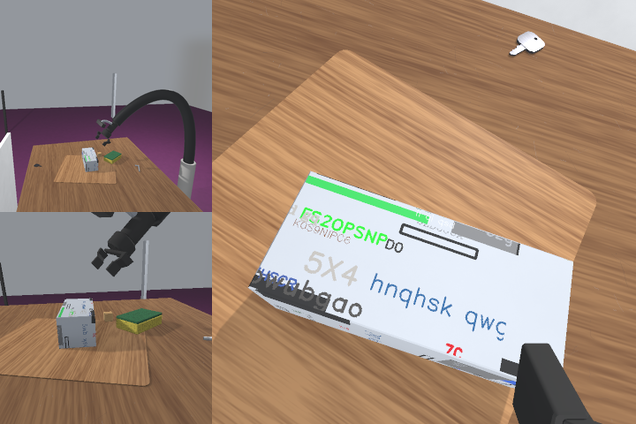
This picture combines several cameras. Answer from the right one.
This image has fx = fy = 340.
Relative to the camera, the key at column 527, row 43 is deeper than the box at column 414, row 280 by 19.9 cm.
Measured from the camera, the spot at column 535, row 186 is 31.0 cm away.
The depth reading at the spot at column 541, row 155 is 33.0 cm.
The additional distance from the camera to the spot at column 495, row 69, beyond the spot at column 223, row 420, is 16.4 cm.
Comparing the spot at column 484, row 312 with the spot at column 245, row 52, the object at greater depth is the spot at column 245, row 52.
